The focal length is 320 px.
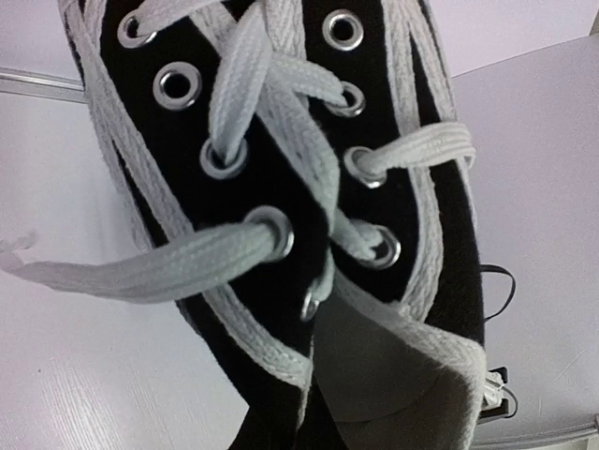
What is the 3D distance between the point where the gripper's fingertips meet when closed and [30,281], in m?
0.382

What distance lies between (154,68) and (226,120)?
2.3cm

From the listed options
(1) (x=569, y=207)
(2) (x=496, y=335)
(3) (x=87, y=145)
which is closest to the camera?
(3) (x=87, y=145)

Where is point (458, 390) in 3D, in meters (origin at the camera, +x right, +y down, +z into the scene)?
(0.051, 0.053, 0.079)

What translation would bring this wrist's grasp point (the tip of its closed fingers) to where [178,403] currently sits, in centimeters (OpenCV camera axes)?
(-17.7, 23.5, 32.6)

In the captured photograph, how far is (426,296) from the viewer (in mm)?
77

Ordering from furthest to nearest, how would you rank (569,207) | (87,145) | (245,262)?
(569,207) → (87,145) → (245,262)

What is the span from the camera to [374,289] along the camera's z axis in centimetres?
7.8

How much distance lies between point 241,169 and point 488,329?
87.7cm

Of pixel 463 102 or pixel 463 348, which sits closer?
pixel 463 348

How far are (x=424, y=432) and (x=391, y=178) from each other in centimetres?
8.4

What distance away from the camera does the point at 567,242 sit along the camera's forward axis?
57.7 cm

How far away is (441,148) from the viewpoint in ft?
0.252

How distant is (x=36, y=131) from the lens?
335mm

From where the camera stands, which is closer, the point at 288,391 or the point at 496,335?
the point at 288,391

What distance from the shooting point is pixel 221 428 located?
465 mm

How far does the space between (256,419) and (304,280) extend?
1.39 inches

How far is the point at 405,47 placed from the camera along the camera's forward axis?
0.073 meters

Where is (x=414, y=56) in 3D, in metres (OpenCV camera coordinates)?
(0.033, -0.044, 0.074)

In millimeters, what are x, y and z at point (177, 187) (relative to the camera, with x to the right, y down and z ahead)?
(-25, -7, 67)

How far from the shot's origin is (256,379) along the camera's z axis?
0.217 ft

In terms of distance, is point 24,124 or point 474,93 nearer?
point 24,124

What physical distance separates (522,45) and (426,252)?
2.738 feet

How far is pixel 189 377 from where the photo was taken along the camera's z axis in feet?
1.483

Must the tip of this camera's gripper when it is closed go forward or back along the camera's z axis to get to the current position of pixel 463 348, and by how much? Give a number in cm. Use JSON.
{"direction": "back", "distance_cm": 1.7}

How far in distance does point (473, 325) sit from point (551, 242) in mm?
789

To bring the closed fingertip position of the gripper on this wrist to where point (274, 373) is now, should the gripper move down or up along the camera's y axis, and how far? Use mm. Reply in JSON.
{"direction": "up", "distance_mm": 17}
